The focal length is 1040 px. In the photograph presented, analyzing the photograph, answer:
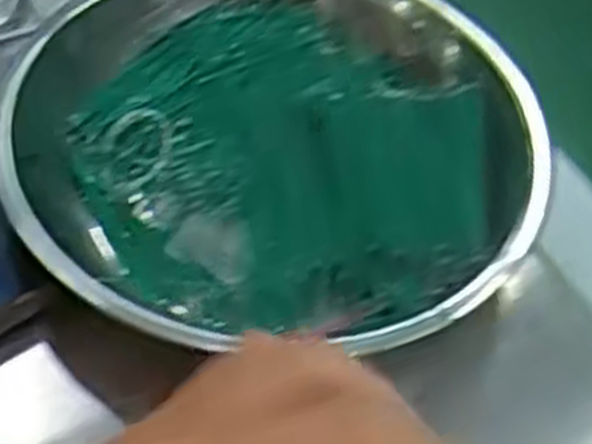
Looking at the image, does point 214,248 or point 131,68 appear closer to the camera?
point 214,248

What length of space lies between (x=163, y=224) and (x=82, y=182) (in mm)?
33

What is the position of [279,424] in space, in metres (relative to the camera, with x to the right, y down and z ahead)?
(-0.003, 0.043, 0.225)

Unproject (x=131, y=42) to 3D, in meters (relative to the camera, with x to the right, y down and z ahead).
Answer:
(-0.065, -0.071, 0.411)

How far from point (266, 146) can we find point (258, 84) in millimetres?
30

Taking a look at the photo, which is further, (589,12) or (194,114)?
(589,12)

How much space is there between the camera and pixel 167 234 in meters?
0.37

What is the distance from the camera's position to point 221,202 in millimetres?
375

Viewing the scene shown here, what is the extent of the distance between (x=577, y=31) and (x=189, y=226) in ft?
1.20

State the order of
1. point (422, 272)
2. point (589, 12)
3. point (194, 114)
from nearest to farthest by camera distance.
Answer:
point (422, 272), point (194, 114), point (589, 12)

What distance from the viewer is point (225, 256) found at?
364 millimetres

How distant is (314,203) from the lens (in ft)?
1.21

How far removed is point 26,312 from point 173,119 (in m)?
0.09

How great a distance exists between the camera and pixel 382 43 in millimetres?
427

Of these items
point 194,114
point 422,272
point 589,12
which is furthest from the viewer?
point 589,12

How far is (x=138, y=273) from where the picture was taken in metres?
0.35

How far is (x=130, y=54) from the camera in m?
0.41

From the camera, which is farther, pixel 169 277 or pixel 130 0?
pixel 130 0

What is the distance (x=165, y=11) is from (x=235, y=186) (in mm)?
89

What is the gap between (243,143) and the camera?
0.38 metres

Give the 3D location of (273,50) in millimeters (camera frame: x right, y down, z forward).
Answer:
(-9, -68, 412)

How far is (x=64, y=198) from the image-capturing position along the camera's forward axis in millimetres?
379
